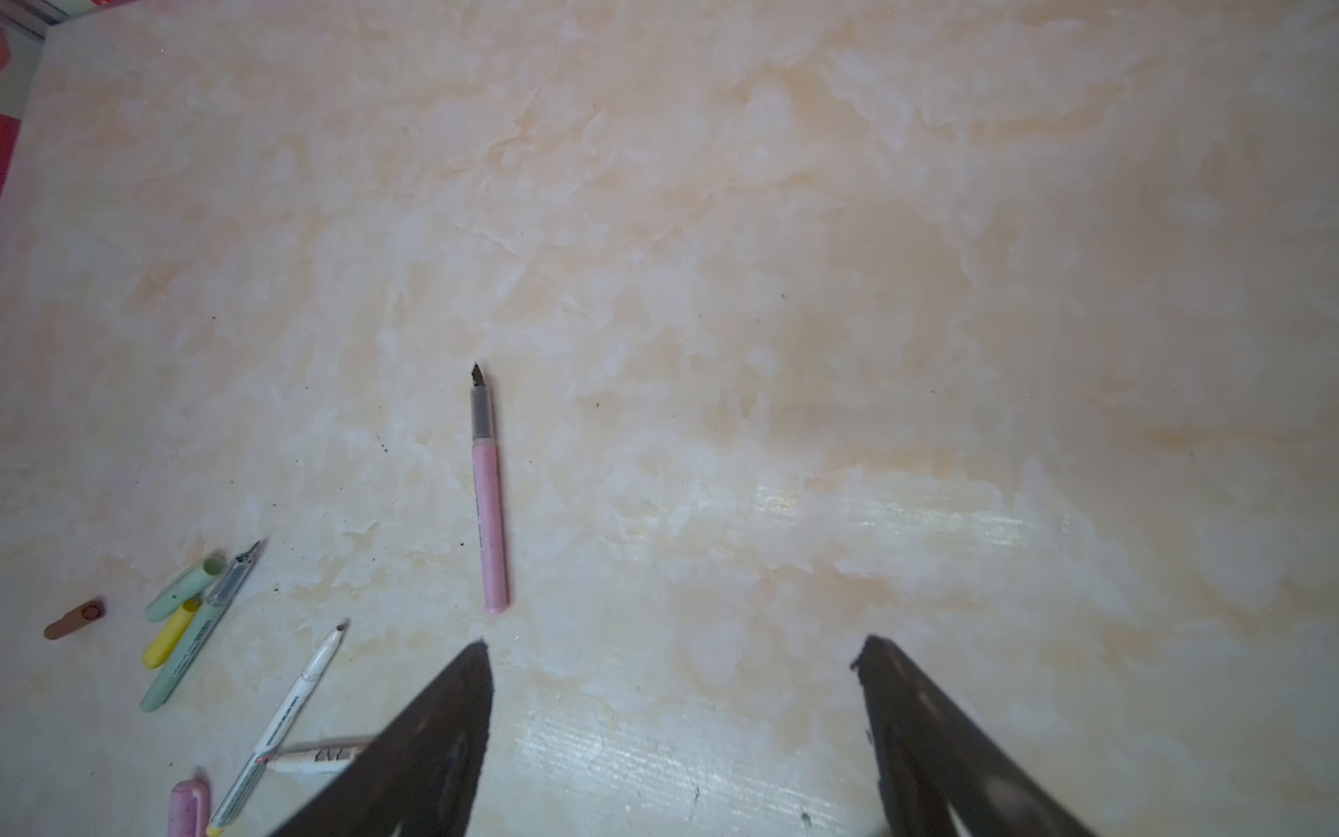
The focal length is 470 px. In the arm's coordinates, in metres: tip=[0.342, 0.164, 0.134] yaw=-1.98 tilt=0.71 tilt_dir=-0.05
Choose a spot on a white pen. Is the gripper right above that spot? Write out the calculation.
White pen: at (304, 684)
Where the gripper would land: (750, 570)
Error right in the picture ≈ -0.248 m
Error up in the picture ≈ -0.064 m
Picture right, in the arm's axes = (cos(yaw), sin(yaw)) = (cos(-1.98), sin(-1.98)) = (-0.398, -0.917)
Picture up, in the arm's axes = (-sin(yaw), cos(yaw)) = (0.917, -0.398)
Move = error right × picture right + error up × picture up = -0.248 × (-0.398, -0.917) + (-0.064) × (0.917, -0.398) = (0.040, 0.253) m
New position = tip + move = (0.342, 0.164) + (0.040, 0.253) = (0.382, 0.417) m
Length of the move = √(0.040² + 0.253²) = 0.256 m
Lined up (within 0.02 m)? 0.256 ≥ 0.02, so no
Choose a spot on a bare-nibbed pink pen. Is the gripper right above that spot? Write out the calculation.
Bare-nibbed pink pen: at (481, 402)
Where the gripper would land: (750, 570)
Error right in the picture ≈ -0.142 m
Error up in the picture ≈ 0.078 m
Picture right, in the arm's axes = (cos(yaw), sin(yaw)) = (cos(-1.98), sin(-1.98)) = (-0.398, -0.917)
Picture up, in the arm's axes = (-sin(yaw), cos(yaw)) = (0.917, -0.398)
Move = error right × picture right + error up × picture up = -0.142 × (-0.398, -0.917) + 0.078 × (0.917, -0.398) = (0.128, 0.099) m
New position = tip + move = (0.342, 0.164) + (0.128, 0.099) = (0.470, 0.263) m
Length of the move = √(0.128² + 0.099²) = 0.162 m
Lined up (within 0.02 m)? 0.162 ≥ 0.02, so no
